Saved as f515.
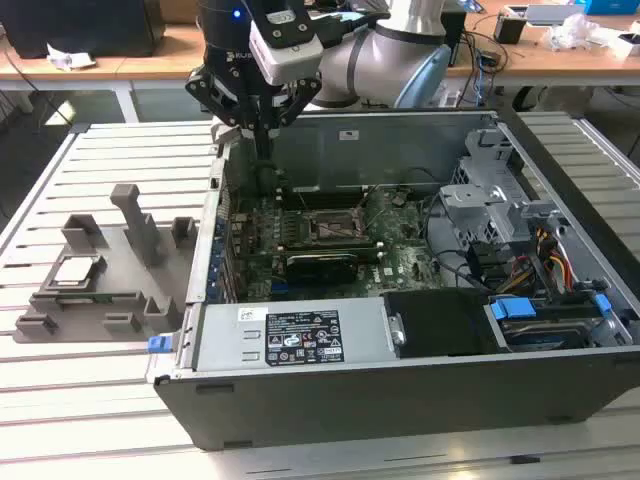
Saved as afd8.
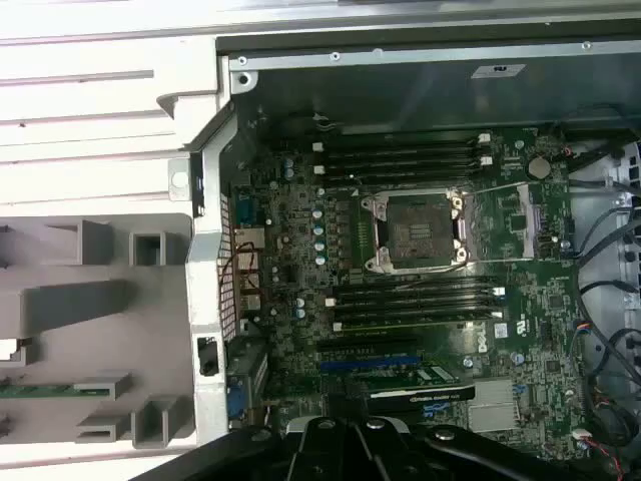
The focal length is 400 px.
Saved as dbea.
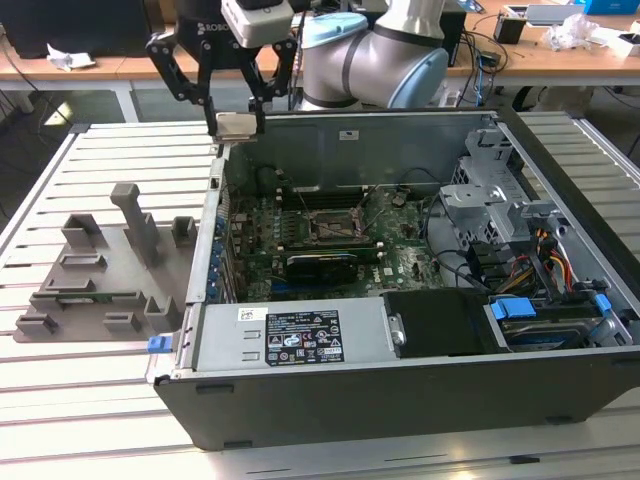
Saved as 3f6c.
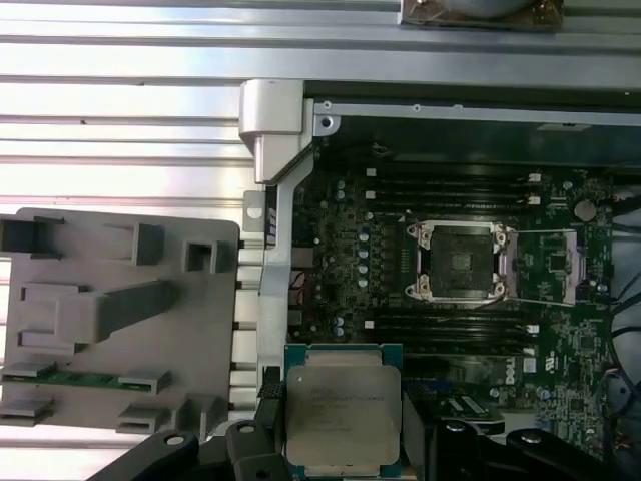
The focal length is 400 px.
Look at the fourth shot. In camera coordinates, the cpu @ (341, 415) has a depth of 15 centimetres.
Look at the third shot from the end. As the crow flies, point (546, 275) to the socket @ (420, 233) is 12 centimetres.
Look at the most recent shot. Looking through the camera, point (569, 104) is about 22 centimetres away.
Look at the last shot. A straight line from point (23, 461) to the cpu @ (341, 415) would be 41 centimetres long.
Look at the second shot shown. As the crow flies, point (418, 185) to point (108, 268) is 30 centimetres.
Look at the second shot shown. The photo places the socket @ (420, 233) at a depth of 36 centimetres.
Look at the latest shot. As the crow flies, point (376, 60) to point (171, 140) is 22 centimetres.
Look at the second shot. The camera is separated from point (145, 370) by 36 centimetres.
